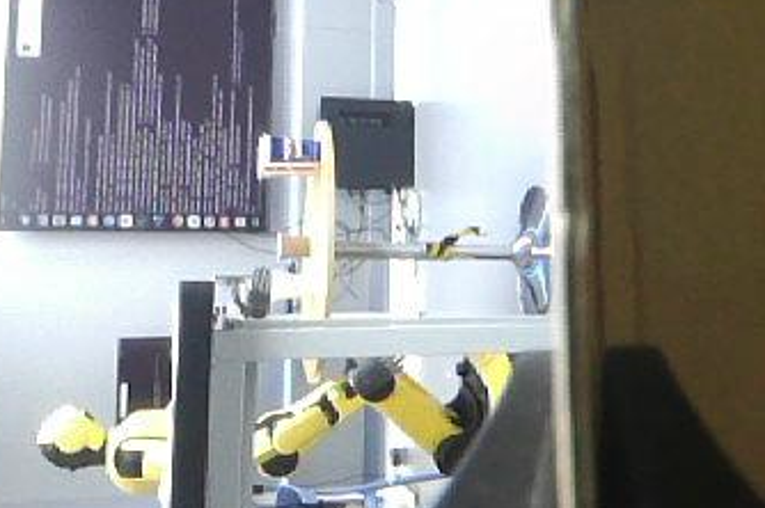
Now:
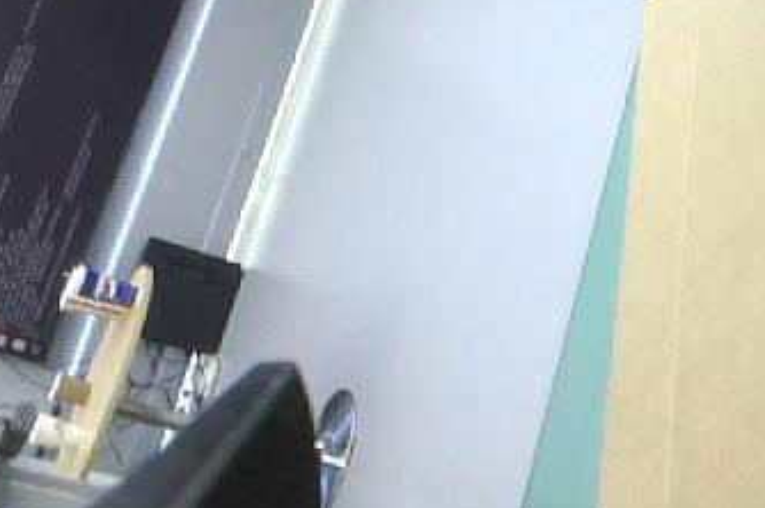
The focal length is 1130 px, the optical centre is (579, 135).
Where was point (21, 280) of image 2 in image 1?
[223, 165]
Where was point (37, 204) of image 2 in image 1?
[213, 94]
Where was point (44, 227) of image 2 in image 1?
[226, 113]
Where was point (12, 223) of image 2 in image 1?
[197, 116]
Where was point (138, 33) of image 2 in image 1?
out of view
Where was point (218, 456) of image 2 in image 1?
on the gripper
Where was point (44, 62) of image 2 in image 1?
out of view
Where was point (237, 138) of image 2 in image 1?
out of view
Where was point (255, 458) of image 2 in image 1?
on the gripper
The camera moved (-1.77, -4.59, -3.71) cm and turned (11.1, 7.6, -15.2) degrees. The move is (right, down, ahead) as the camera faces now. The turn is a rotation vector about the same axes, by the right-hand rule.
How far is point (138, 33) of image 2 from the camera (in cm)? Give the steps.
Same point in image 1: out of view, so can't triangulate
Depth by eye ≈ 648.6 cm
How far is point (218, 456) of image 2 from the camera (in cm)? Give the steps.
Same point in image 1: it moves with the camera, so can't triangulate
Depth by eye ≈ 9.4 cm
